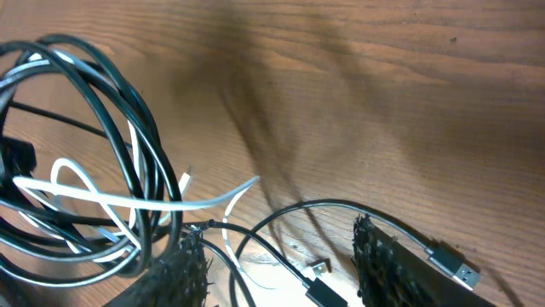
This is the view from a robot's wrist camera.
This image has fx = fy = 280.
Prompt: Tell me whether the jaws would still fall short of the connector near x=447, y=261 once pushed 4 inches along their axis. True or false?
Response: False.

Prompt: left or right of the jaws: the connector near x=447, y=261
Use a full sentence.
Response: With the gripper as reference, the connector near x=447, y=261 sits to the right.

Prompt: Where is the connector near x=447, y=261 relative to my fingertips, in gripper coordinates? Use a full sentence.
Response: Go 5.0 inches to the right, 3.2 inches down and 2.9 inches forward.

